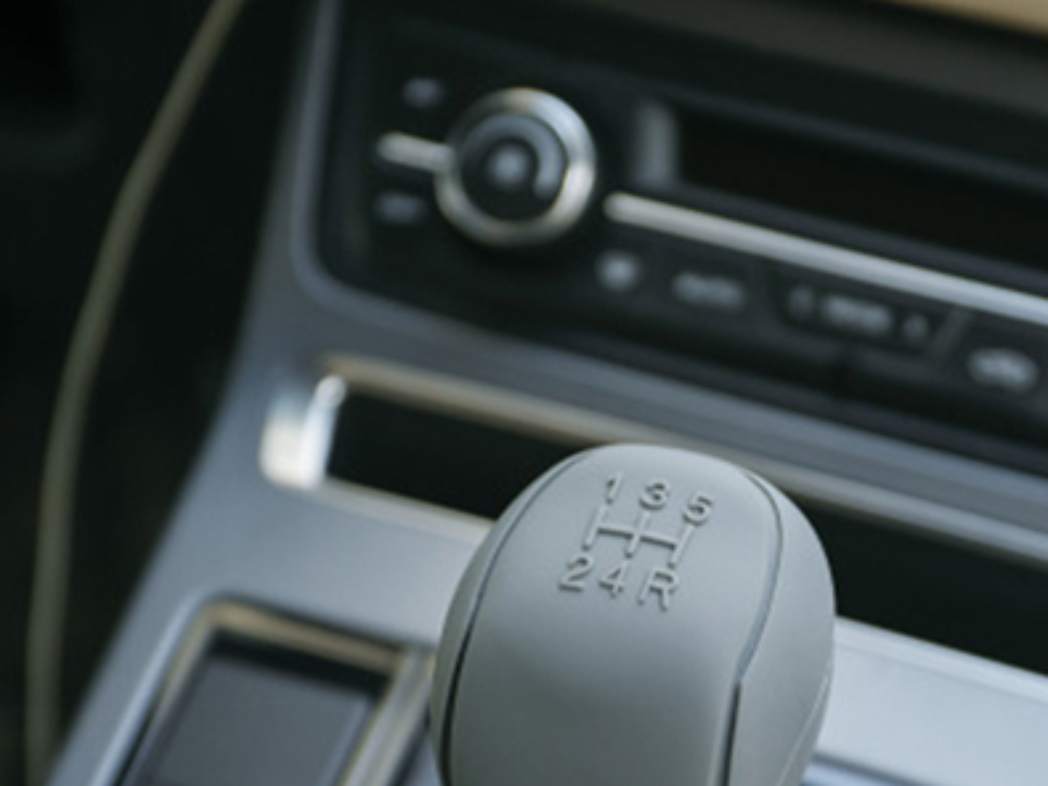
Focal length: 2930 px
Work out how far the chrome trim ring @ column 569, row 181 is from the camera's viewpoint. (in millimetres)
723
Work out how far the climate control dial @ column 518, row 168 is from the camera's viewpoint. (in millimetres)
725
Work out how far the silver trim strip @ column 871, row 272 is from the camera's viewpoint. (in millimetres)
712
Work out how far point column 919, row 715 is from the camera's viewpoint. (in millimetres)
685
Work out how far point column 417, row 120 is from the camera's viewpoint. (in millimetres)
740
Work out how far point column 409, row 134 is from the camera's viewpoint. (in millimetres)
741
